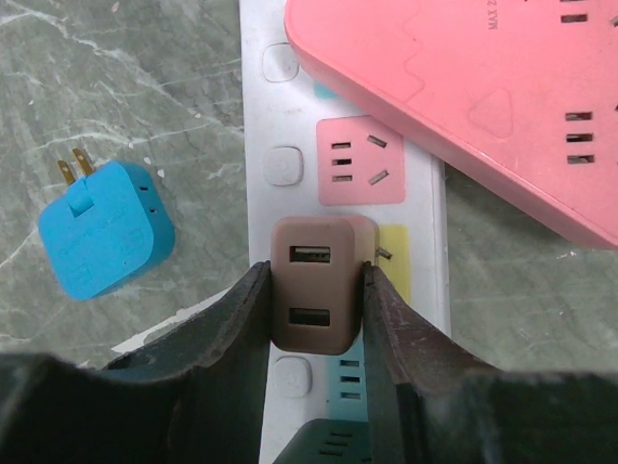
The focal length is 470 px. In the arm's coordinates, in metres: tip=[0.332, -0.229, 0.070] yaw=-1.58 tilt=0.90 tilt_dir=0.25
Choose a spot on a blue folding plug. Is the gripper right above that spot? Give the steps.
Blue folding plug: pixel (106, 231)
Spot straight below the gripper: (372, 243)
Gap right in the image ≈ -0.131 m
Gap up in the image ≈ 0.002 m
Image right, in the arm's axes = (cos(yaw), sin(yaw)) = (cos(-1.58), sin(-1.58)) = (-0.009, -1.000)
Image up, in the arm's axes = (-sin(yaw), cos(yaw)) = (1.000, -0.009)
Move = gap right · image right + gap up · image up = -0.131 · (-0.009, -1.000) + 0.002 · (1.000, -0.009) = (0.003, 0.131) m
Target = tip + move = (0.332, -0.229) + (0.003, 0.131) = (0.335, -0.098) m
Distance to move = √(0.003² + 0.131²) = 0.131 m
Lined up (within 0.02 m)? 0.131 ≥ 0.02, so no
